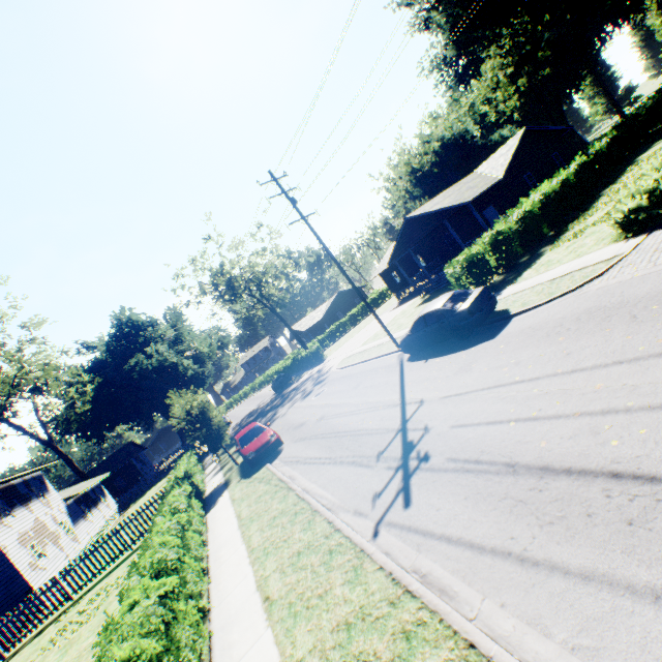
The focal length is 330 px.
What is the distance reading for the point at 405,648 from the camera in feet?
13.0

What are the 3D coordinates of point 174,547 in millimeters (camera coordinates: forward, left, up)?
(8305, 3932, -5437)

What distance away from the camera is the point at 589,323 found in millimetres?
7840

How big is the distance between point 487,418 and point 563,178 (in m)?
21.9

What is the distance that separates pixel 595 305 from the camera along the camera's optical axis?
27.5 ft

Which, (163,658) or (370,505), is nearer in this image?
(163,658)

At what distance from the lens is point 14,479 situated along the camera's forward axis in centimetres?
2431

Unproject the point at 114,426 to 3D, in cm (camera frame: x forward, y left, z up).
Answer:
(5381, 3523, -1556)

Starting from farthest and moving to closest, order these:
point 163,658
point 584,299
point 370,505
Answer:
1. point 584,299
2. point 370,505
3. point 163,658

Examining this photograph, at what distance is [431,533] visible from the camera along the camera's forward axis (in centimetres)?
540

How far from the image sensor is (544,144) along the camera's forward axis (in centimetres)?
2866

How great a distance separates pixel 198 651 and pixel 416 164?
60.5m

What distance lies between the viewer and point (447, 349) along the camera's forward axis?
1316 cm

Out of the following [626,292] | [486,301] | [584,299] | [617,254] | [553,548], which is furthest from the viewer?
[486,301]

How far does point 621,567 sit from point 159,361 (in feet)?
196

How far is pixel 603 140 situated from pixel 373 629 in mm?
33002

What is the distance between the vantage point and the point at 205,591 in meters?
8.44

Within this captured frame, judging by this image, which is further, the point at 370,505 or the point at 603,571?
the point at 370,505

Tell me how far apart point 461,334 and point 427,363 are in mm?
1710

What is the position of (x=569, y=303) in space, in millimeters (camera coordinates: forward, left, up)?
(9461, -6815, 783)

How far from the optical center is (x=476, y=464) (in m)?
6.12

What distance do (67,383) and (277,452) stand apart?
179 feet

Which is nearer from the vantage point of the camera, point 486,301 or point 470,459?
point 470,459
